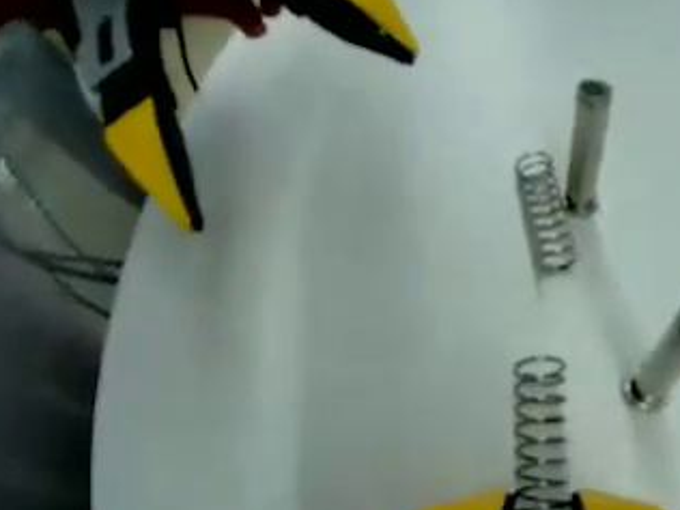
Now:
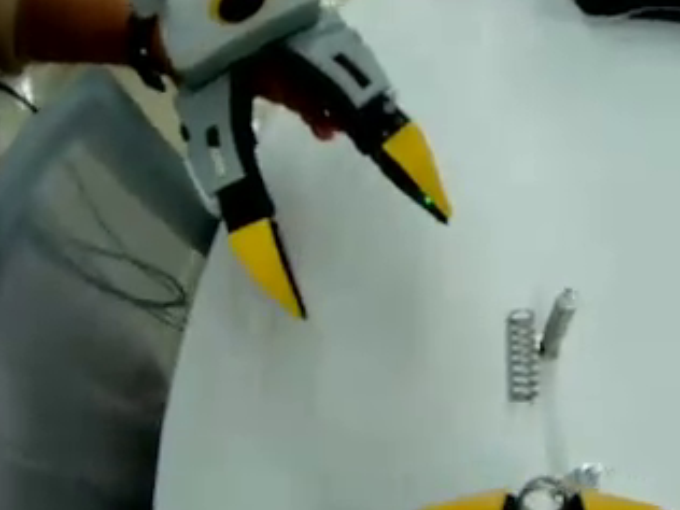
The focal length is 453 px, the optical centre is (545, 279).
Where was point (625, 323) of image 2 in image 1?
[669, 167]
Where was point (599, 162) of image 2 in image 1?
[591, 24]
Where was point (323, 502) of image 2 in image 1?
[285, 475]
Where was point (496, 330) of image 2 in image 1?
[505, 193]
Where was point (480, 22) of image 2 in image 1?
out of view
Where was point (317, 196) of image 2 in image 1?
[265, 112]
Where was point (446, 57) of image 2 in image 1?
out of view
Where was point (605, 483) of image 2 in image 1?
out of view
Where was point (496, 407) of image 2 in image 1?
[518, 291]
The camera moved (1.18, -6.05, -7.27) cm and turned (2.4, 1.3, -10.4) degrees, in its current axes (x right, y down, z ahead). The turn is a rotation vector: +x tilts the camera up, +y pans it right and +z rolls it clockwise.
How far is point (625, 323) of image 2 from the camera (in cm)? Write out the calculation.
In image 1: (669, 167)
Lens distortion: small
Without the rotation = (669, 167) rotated by (-2.4, -1.3, 10.4) degrees = (673, 210)
Shift in y = 210 - 323 = -113 px
Pixels from centre = 210 - 279 = -69 px
Depth = (focal length · move down - pixels from centre · move ahead) / shift = (453 · (-6.05) - (-69) · (-7.27)) / (-113) = (-2740.65 - 501.63) / (-113) = -3242.28 / (-113) = 28.7 cm
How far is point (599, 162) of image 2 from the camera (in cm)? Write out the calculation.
In image 1: (591, 24)
Lens distortion: too large to triangulate
Depth by eye ≈ 35.3 cm
